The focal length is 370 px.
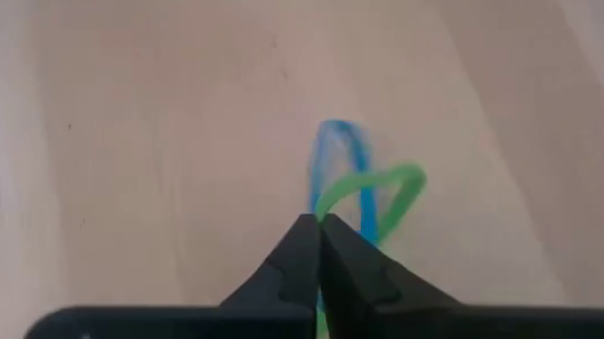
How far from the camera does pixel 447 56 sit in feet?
0.544

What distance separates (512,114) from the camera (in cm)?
15.8

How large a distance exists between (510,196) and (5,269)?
215 mm

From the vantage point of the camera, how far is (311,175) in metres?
0.156

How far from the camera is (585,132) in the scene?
0.155 m

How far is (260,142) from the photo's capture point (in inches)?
6.33

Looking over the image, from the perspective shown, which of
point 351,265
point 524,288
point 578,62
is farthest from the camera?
point 578,62

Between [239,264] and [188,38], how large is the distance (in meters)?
0.108

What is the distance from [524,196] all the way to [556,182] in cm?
1.4

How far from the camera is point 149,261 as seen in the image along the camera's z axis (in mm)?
151

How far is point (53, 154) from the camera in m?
0.165

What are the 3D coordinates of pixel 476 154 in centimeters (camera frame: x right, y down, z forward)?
(7.0, -0.6, 15.5)

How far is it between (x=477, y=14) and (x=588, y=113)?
0.200ft

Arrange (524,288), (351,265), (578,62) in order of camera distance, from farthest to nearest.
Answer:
(578,62) → (524,288) → (351,265)

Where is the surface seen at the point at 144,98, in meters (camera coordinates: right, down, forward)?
(-0.074, -0.033, 0.169)

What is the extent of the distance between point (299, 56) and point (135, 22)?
0.084 metres

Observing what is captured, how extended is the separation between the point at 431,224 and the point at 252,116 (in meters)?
0.086

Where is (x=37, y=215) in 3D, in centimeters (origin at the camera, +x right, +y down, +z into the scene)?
(-11.9, 2.1, 15.8)

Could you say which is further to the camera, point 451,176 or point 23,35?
point 23,35

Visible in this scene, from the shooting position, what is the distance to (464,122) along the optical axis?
0.158 meters

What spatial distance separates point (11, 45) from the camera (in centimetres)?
18.0

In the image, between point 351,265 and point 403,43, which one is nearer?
point 351,265
